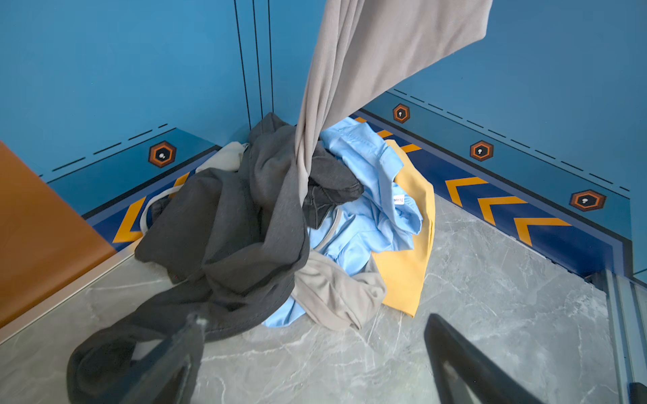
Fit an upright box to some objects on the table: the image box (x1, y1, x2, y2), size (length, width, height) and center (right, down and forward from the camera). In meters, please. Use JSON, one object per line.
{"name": "dark gray garment", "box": [291, 250, 387, 331], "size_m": [0.134, 0.088, 0.051], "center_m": [0.022, 0.134, 0.358]}

